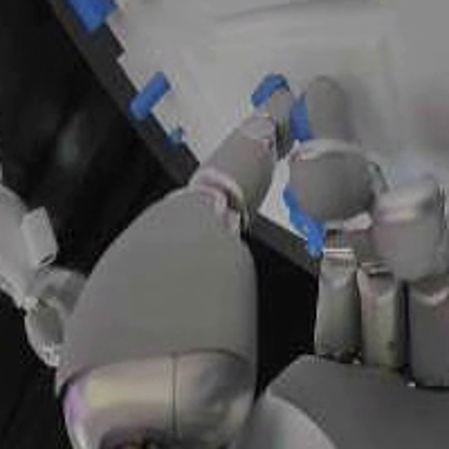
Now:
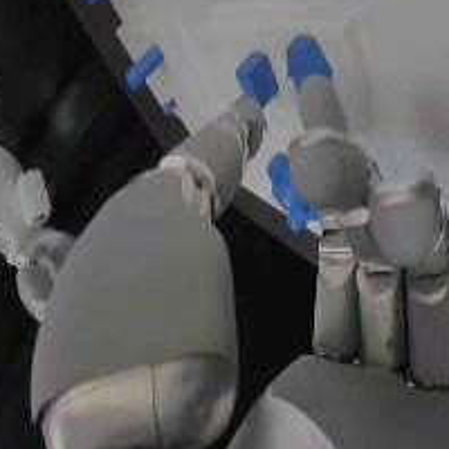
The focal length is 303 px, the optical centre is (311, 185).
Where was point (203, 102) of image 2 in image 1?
[213, 127]
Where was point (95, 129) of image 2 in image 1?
[99, 159]
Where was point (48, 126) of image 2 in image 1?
[51, 164]
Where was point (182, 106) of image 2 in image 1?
[192, 133]
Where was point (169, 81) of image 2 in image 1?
[176, 109]
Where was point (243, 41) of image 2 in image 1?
[258, 63]
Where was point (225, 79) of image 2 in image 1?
[238, 103]
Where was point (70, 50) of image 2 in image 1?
[71, 81]
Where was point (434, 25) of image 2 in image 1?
out of view
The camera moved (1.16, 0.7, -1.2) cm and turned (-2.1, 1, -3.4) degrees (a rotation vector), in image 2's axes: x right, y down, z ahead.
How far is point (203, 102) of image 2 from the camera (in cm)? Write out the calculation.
Same point in image 1: (213, 127)
Lens distortion: too large to triangulate
Estimated depth ≈ 29.5 cm
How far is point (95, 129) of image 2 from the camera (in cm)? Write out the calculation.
Same point in image 1: (99, 159)
Lens distortion: too large to triangulate
Estimated depth ≈ 74.2 cm
